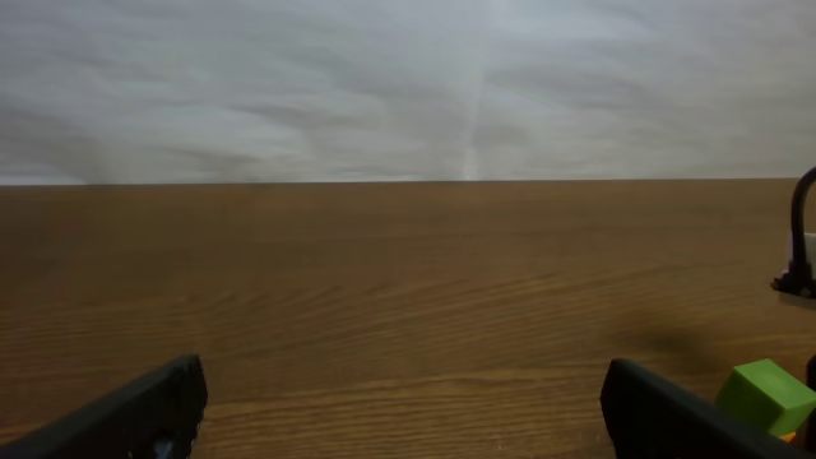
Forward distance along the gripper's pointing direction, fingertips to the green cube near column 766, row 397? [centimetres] 9 cm
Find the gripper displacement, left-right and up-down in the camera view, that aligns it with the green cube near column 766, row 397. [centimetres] right: 19 cm, then down: 10 cm
